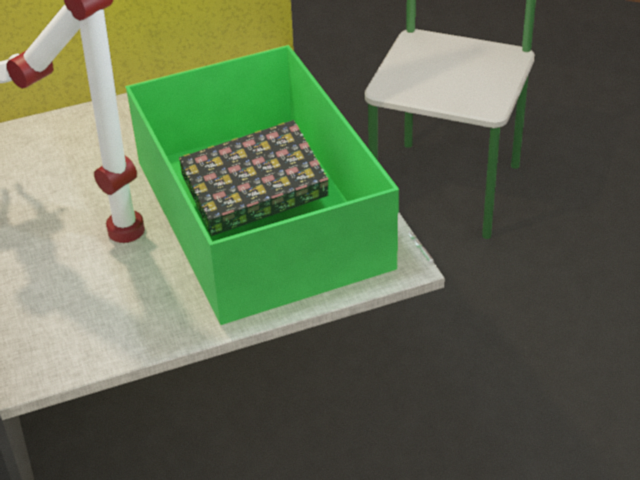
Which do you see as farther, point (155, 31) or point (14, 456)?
point (155, 31)

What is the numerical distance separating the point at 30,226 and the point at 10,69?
43.7 cm

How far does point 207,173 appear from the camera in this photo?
254.2 cm

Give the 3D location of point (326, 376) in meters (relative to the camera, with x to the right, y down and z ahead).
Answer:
(0.018, 0.384, 3.265)

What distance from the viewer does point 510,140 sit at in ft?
13.32

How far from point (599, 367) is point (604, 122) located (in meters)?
1.18

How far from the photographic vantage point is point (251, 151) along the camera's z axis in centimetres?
258.0

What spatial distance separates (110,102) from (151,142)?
0.21 m

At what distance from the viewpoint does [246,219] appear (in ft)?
8.26

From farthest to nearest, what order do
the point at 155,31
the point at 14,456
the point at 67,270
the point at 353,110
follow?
1. the point at 353,110
2. the point at 155,31
3. the point at 67,270
4. the point at 14,456

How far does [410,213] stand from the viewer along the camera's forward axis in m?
3.78

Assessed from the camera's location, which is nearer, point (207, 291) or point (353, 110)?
point (207, 291)

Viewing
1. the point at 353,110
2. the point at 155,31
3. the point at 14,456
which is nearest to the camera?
the point at 14,456

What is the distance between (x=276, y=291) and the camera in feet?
7.79

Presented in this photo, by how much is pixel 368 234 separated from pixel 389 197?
94 mm

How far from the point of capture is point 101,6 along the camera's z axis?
7.186 feet

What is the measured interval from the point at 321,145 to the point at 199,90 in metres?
0.31

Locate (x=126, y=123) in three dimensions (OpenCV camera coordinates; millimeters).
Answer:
(-486, -292, 2916)

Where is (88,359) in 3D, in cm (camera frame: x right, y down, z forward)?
(-46.1, 23.8, 231.3)

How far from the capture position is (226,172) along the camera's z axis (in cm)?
254.3

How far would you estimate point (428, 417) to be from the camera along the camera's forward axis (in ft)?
10.31

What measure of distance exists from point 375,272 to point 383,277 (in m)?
0.02

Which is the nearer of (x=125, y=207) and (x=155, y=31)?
(x=125, y=207)
